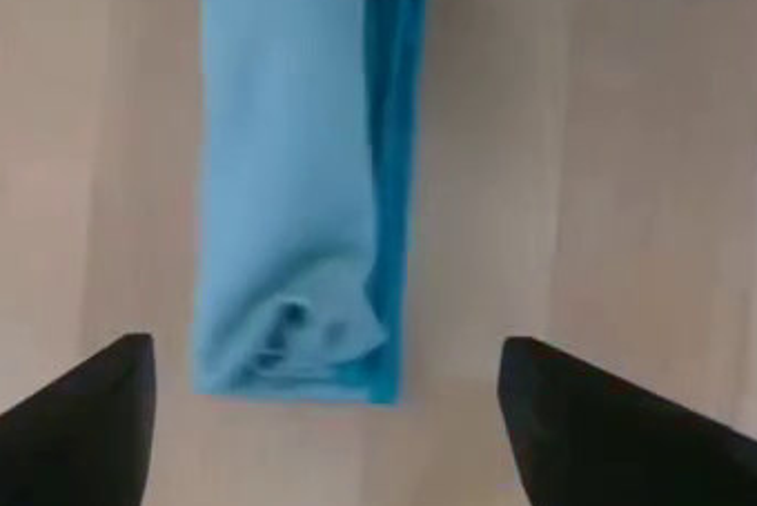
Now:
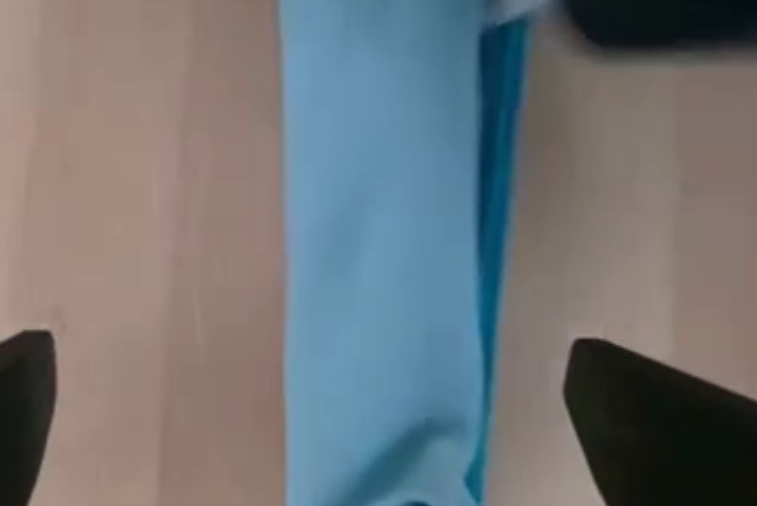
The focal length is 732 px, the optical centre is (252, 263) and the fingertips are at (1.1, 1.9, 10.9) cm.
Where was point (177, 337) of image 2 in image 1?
[101, 200]
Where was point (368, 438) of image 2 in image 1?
[262, 249]
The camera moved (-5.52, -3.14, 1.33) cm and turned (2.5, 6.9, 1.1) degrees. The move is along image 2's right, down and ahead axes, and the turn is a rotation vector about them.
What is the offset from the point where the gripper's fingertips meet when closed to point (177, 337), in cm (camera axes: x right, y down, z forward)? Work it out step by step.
In image 1: (101, 200)
Lens distortion: small
Corrected for the turn = (101, 200) rotated by (-2.5, -6.9, -1.1) degrees = (6, 234)
Parallax in x = 6 − 177 = -171 px
Pixels from centre = 6 − 252 = -246 px
Depth = (focal length × move right − pixels from centre × move ahead) ÷ parallax = (732 × (-5.52) − (-246) × 1.33) ÷ (-171) = (-4040.64 − (-327.18)) ÷ (-171) = -3713.46 ÷ (-171) = 21.7 cm
Right of the camera = (x − centre x) × depth ÷ focal length = (177 − 252) × 21.7 ÷ 732 = -2.2 cm
Down from the camera = (y − centre y) × depth ÷ focal length = (337 − 263) × 21.7 ÷ 732 = 2.2 cm
From the fingertips = (right, down, depth) − fingertips = (-2.2, 2.2, 21.7) − (1.1, 1.9, 10.9) = (-3.3, 0.3, 10.8) cm
Would closing now pinch that exact spot? no
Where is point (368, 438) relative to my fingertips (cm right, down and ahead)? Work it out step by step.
In image 1: (262, 249)
Lens distortion: small
Corrected for the turn = (262, 249) rotated by (-2.5, -6.9, -1.1) degrees = (174, 282)
Parallax in x = 174 − 368 = -194 px
Pixels from centre = 174 − 252 = -78 px
Depth = (focal length × move right − pixels from centre × move ahead) ÷ parallax = (732 × (-5.52) − (-78) × 1.33) ÷ (-194) = (-4040.64 − (-103.74)) ÷ (-194) = -3936.9 ÷ (-194) = 20.3 cm
Right of the camera = (x − centre x) × depth ÷ focal length = (368 − 252) × 20.3 ÷ 732 = 3.2 cm
Down from the camera = (y − centre y) × depth ÷ focal length = (438 − 263) × 20.3 ÷ 732 = 4.9 cm
From the fingertips = (right, down, depth) − fingertips = (3.2, 4.9, 20.3) − (1.1, 1.9, 10.9) = (2.1, 3.0, 9.4) cm
Would closing now pinch that exact spot? no
